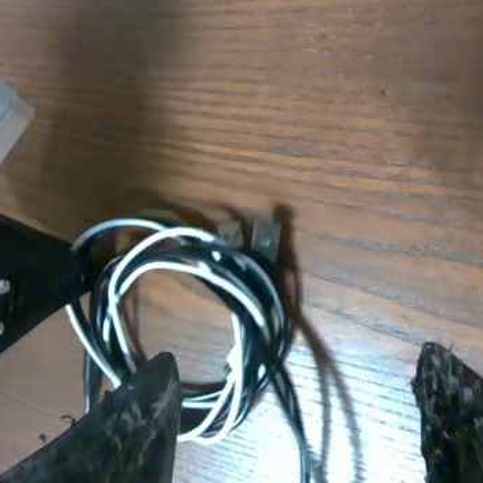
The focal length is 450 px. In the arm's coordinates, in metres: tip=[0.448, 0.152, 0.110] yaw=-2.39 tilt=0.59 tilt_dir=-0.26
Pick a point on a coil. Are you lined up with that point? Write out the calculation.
Coil: pixel (164, 232)
Going straight down, the gripper lands at: (374, 324)
Offset right in the image ≈ -0.103 m
Offset up in the image ≈ 0.043 m
Image right, in the arm's axes = (cos(yaw), sin(yaw)) = (cos(-2.39), sin(-2.39)) = (-0.731, -0.683)
Image up, in the arm's axes = (-sin(yaw), cos(yaw)) = (0.683, -0.731)
Move = offset right × image right + offset up × image up = -0.103 × (-0.731, -0.683) + 0.043 × (0.683, -0.731) = (0.105, 0.039) m
New position = tip + move = (0.448, 0.152) + (0.105, 0.039) = (0.553, 0.191) m
Distance to move = √(0.105² + 0.039²) = 0.112 m
Lined up (within 0.02 m)? 0.112 ≥ 0.02, so no
